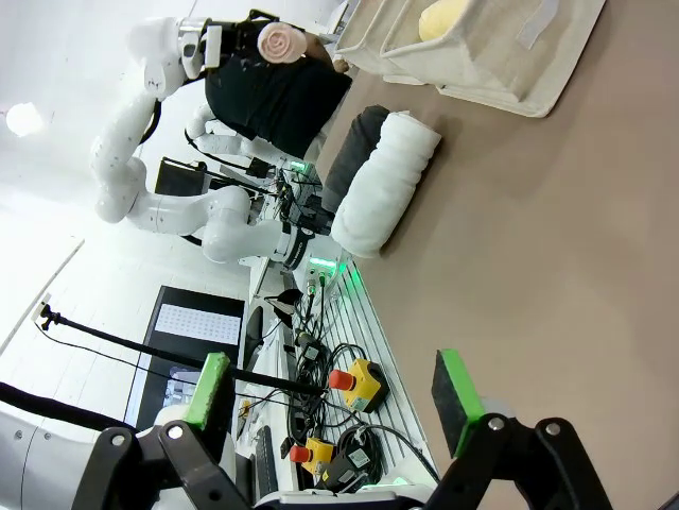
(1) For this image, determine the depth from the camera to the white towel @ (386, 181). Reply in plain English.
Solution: Maybe 50.5 cm.
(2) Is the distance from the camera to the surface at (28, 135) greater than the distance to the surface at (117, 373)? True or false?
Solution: True.
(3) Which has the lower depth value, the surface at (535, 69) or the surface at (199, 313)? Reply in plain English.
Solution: The surface at (535, 69) is nearer the lens.
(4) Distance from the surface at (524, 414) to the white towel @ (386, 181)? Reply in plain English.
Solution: Straight line: 34.4 cm.
